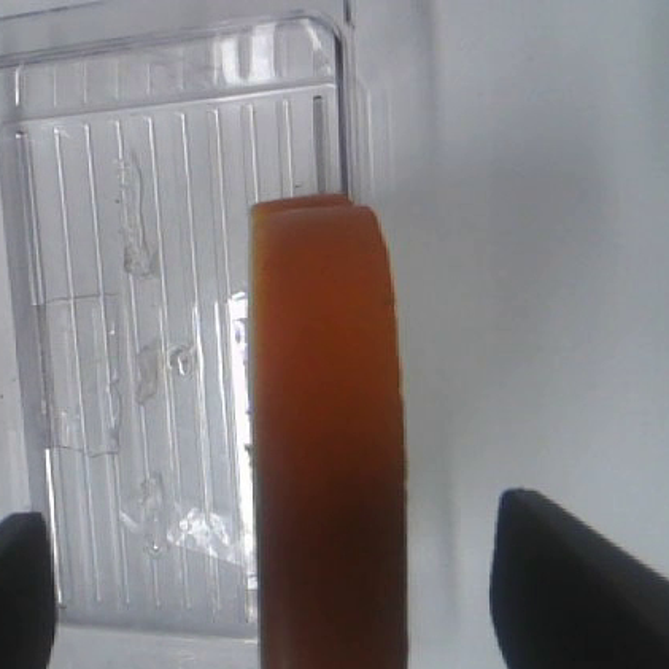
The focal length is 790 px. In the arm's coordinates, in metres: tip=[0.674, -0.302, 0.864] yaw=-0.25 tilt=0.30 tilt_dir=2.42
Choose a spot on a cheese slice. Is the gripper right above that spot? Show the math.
Cheese slice: pixel (326, 398)
Spot straight below the gripper: (258, 558)
Gap right in the image ≈ 0.011 m
Gap up in the image ≈ 0.029 m
Image right, in the arm's axes = (cos(yaw), sin(yaw)) = (cos(-0.25), sin(-0.25)) = (0.969, -0.247)
Image up, in the arm's axes = (-sin(yaw), cos(yaw)) = (0.247, 0.969)
Move = gap right * image right + gap up * image up = 0.011 * (0.969, -0.247) + 0.029 * (0.247, 0.969) = (0.018, 0.025) m
New position = tip + move = (0.674, -0.302) + (0.018, 0.025) = (0.692, -0.277) m
Length of the move = sqrt(0.018^2 + 0.025^2) = 0.031 m
Lined up (within 0.02 m)? 0.031 >= 0.02, so no
